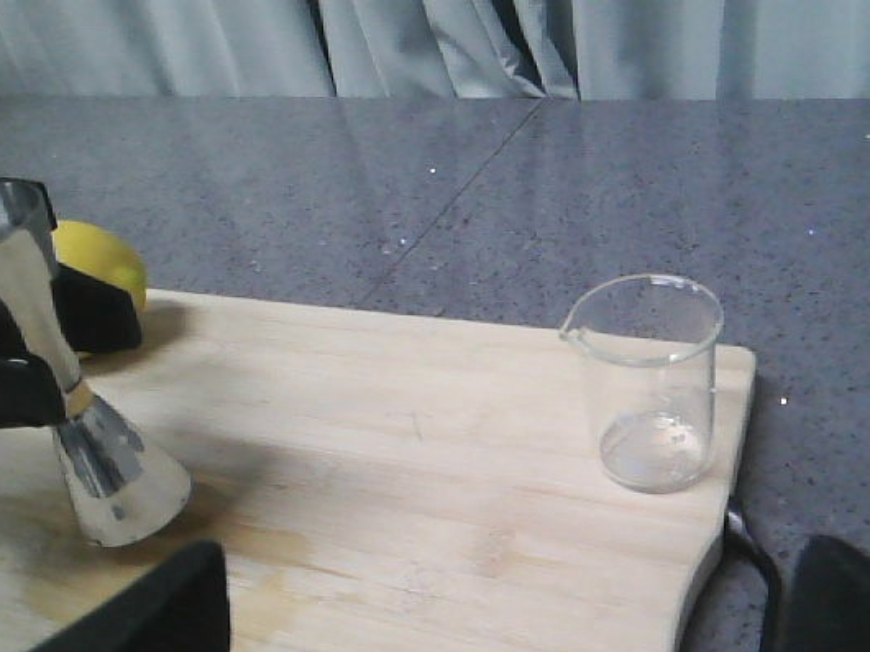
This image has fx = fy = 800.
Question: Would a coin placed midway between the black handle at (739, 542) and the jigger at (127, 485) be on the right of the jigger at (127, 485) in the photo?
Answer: yes

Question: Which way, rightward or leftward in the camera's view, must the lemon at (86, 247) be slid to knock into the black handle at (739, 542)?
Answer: rightward

